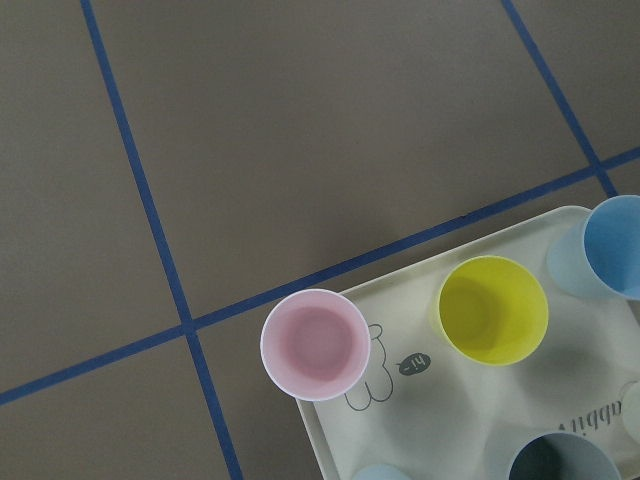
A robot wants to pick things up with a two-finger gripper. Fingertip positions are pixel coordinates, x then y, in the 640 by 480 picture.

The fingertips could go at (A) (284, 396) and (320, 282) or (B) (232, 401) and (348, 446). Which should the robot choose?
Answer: A

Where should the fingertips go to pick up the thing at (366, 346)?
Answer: [[255, 336], [369, 376]]

